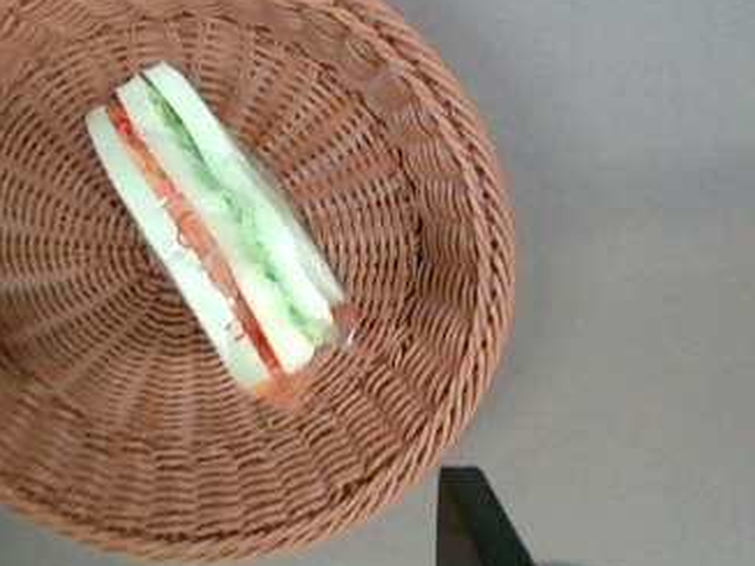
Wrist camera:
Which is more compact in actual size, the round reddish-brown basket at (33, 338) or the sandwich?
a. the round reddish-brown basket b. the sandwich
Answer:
b
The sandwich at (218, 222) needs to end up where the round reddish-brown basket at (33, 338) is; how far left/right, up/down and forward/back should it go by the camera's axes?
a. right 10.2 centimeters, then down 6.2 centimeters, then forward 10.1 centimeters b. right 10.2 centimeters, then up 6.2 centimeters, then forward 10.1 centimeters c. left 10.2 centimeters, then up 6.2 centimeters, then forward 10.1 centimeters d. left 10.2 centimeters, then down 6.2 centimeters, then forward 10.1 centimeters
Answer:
d
